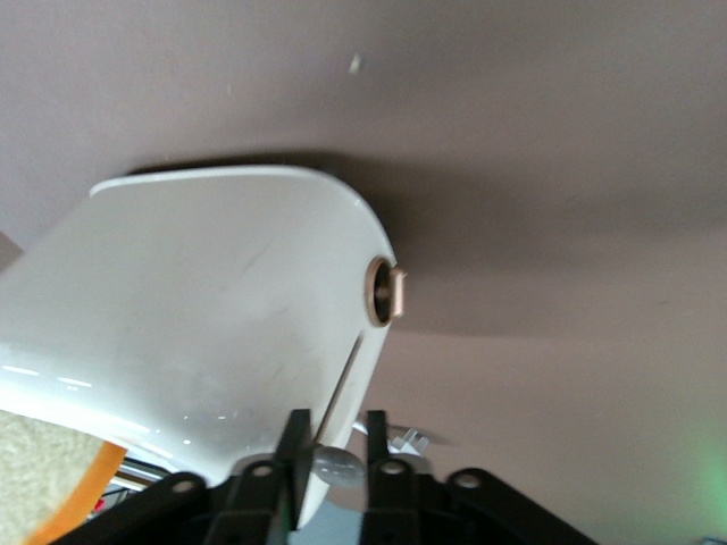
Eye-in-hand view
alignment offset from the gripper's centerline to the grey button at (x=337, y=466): Left: 0.1 inches, then down: 1.0 inches.
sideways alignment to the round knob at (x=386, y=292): Right: 0.8 inches.
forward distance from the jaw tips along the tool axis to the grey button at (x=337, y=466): 0.6 inches.
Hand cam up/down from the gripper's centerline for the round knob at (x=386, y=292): Up.
